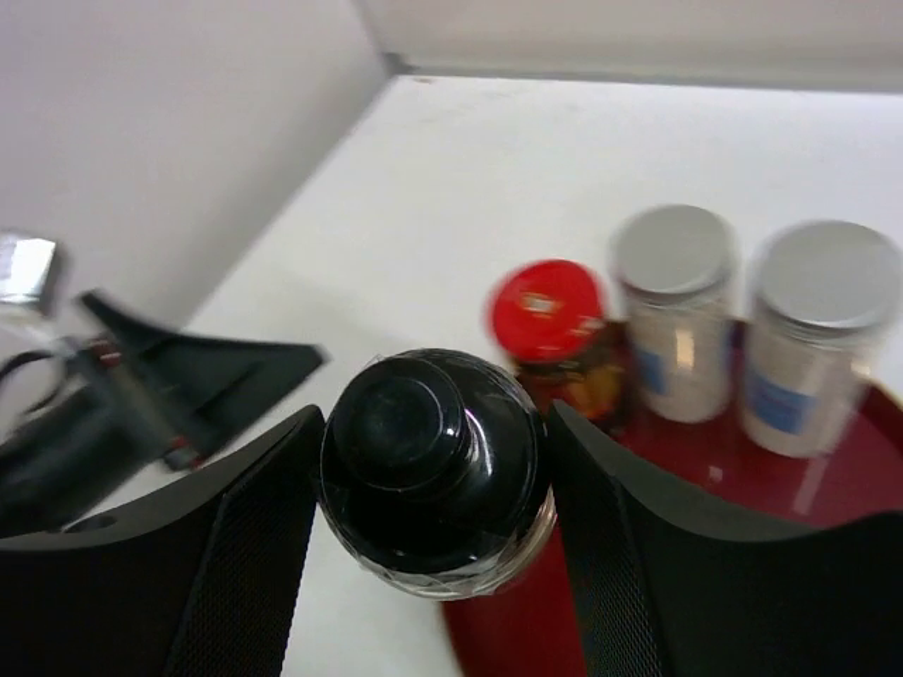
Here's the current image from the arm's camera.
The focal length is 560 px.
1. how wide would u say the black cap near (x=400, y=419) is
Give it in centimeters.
2.8 centimeters
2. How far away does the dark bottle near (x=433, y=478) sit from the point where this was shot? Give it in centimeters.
11.0 centimeters
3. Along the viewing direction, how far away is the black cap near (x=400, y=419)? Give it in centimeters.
11.3 centimeters
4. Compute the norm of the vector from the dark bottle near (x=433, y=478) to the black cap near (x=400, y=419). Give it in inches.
0.5 inches
